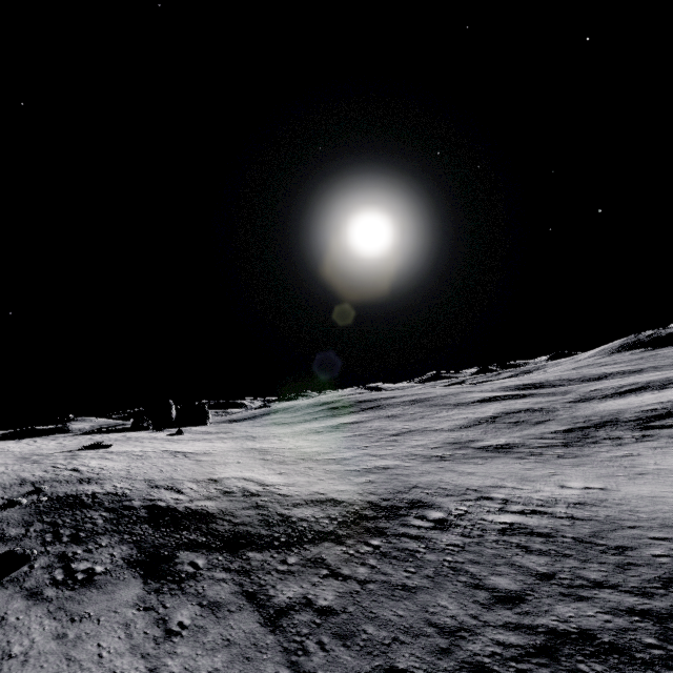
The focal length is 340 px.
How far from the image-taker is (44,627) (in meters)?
12.3

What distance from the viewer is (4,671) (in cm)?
1052

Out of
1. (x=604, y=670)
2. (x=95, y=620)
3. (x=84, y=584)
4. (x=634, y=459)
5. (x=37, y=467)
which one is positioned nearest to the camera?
(x=604, y=670)

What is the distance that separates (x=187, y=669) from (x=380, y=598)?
6.64 m

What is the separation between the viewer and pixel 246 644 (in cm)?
1125

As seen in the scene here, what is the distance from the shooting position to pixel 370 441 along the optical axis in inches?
1699

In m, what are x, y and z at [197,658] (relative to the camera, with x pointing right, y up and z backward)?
(-4.48, -10.36, -10.82)

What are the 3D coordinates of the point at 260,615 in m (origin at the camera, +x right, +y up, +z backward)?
(-2.84, -10.40, -12.53)

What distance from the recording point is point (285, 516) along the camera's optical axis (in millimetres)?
20469

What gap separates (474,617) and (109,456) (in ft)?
122

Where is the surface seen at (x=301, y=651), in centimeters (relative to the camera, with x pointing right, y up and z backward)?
(-112, -1005, -1073)

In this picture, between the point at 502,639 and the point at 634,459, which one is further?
the point at 634,459

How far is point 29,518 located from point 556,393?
7221cm

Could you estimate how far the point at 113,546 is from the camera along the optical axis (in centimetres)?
1761

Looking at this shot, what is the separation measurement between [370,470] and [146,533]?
16757mm

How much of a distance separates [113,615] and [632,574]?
1919cm

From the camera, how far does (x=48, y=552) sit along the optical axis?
16812 millimetres

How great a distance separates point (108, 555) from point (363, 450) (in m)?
25.3

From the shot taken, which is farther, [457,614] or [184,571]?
[184,571]

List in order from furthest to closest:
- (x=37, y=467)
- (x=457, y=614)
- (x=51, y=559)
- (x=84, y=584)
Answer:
1. (x=37, y=467)
2. (x=51, y=559)
3. (x=84, y=584)
4. (x=457, y=614)

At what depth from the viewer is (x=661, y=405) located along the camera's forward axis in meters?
35.8

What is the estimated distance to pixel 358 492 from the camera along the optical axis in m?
23.7

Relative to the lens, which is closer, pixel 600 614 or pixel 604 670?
pixel 604 670
